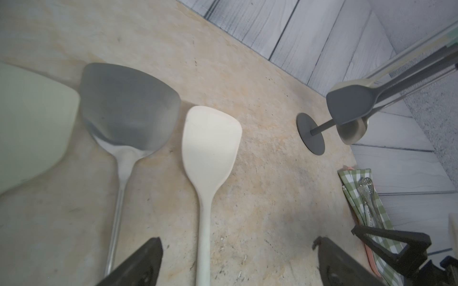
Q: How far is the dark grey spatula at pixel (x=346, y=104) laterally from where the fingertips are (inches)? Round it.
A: 10 to the right
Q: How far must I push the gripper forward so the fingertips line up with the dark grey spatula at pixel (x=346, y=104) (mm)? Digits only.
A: 320
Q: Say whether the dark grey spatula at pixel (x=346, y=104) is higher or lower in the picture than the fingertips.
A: higher
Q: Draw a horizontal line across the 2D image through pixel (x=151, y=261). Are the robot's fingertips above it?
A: yes
